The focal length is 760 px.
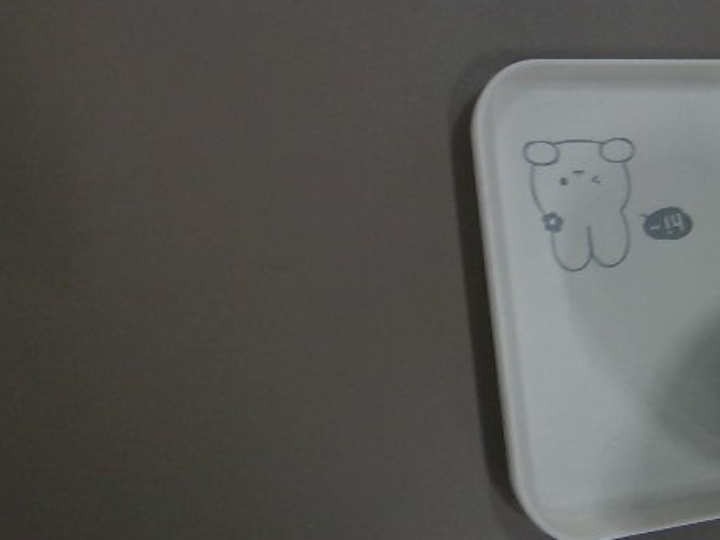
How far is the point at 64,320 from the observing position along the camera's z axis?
0.30m

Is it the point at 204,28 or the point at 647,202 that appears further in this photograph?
the point at 647,202

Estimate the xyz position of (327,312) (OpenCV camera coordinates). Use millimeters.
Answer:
(-14, 18, 327)

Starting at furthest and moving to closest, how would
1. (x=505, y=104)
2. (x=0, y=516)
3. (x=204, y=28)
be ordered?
(x=505, y=104) → (x=204, y=28) → (x=0, y=516)

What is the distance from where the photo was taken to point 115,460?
302 millimetres

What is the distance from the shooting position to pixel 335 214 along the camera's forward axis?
12.97 inches

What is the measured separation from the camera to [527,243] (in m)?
0.35

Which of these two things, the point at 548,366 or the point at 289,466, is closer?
the point at 289,466

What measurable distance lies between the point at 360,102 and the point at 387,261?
7.2 centimetres

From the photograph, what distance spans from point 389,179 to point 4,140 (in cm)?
15.8

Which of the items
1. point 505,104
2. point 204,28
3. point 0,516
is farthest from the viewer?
point 505,104

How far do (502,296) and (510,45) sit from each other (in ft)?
0.39

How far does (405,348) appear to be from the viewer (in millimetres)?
336

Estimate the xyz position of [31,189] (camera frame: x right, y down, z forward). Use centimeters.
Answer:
(-12.8, -3.2, 29.7)

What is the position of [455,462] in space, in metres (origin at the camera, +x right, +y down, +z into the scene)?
(0.042, 0.084, 0.340)

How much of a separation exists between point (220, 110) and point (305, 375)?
0.12m

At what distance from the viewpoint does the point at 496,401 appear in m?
0.35

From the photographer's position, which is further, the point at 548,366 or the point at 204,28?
the point at 548,366

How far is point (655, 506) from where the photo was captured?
363 millimetres

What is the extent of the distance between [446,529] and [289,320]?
11.4 cm

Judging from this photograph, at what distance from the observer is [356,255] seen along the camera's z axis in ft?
1.09

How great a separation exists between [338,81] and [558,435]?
0.618 feet

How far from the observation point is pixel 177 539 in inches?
12.10
